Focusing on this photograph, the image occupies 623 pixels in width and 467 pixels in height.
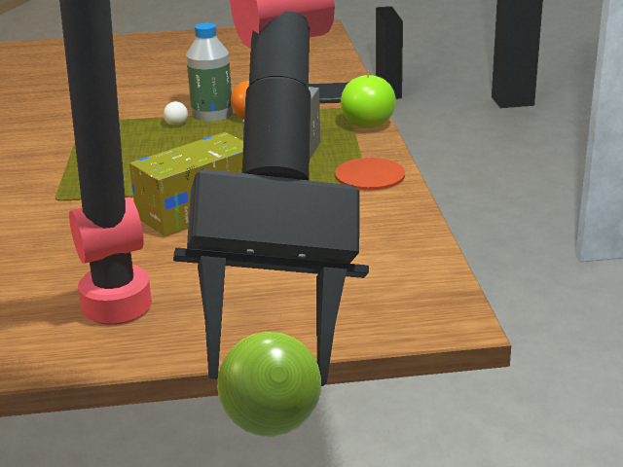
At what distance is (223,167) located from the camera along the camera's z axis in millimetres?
1182

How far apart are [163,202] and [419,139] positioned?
2315 mm

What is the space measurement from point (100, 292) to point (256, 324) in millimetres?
157

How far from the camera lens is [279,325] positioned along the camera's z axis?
997 millimetres

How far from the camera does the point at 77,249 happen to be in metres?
0.996

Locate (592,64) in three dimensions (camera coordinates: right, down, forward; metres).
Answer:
(1.114, -0.670, 3.992)

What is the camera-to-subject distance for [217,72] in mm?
1444

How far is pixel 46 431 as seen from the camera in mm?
2087

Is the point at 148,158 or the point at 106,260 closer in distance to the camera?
the point at 106,260

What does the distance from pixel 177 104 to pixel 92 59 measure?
591 mm

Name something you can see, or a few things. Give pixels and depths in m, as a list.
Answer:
- coaster [370,173]: 1.289 m
- bottle [208,76]: 1.442 m

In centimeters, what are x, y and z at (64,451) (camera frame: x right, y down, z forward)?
(-49.7, 44.0, 202.9)

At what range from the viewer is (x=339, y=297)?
65.3cm

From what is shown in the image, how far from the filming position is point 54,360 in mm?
955

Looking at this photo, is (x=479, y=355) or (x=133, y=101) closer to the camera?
(x=479, y=355)

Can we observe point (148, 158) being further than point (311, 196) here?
Yes

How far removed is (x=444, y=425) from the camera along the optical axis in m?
2.066

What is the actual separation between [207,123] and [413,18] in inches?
130.41
